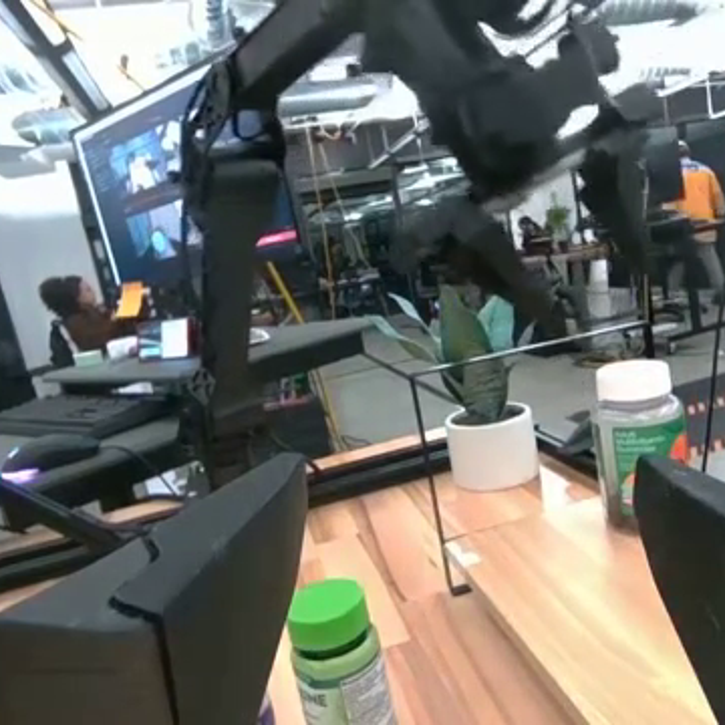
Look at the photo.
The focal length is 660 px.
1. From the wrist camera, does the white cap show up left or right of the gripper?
right
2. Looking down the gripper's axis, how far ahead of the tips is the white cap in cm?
about 31.9 cm
